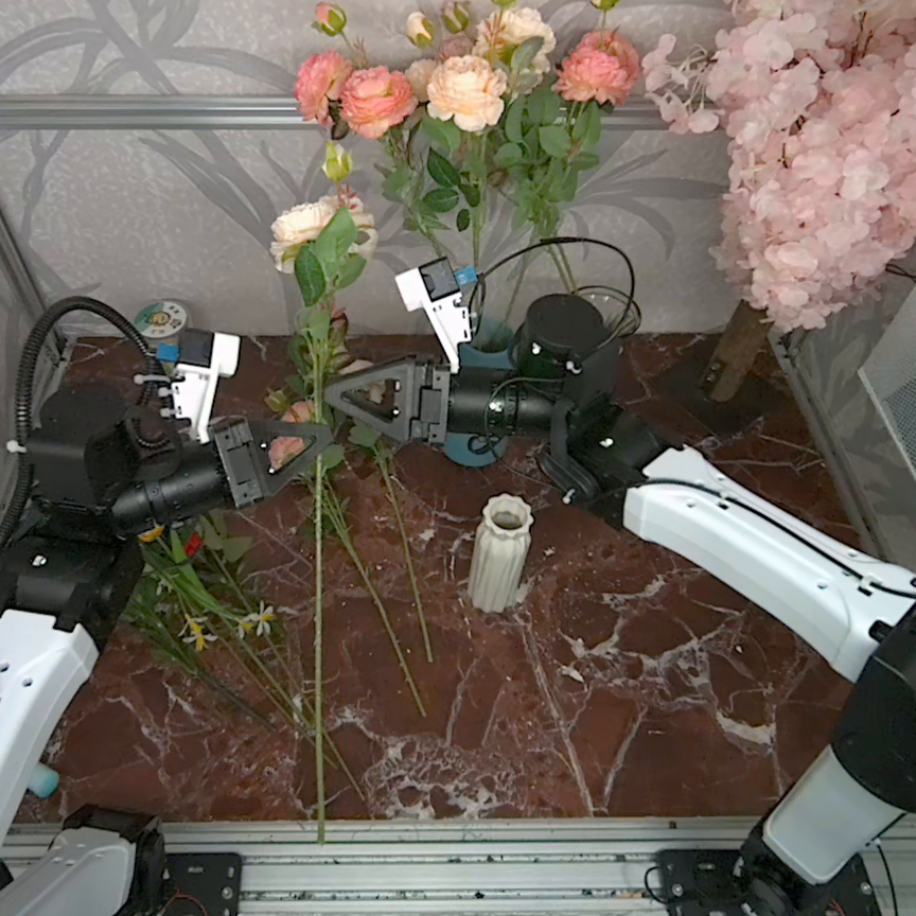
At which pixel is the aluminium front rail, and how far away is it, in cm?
(447, 895), 76.5 cm
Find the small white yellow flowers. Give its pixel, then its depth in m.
(191, 634), 0.853 m
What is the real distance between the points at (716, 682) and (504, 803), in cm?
28.3
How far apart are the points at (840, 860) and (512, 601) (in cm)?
40.9
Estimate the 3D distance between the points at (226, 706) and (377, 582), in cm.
22.6
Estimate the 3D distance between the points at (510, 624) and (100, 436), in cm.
58.7
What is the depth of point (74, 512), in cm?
53.6
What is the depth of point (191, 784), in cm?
82.1
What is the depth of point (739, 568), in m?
0.52
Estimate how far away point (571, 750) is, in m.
0.84
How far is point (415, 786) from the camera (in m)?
0.82
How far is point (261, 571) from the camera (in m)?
0.98
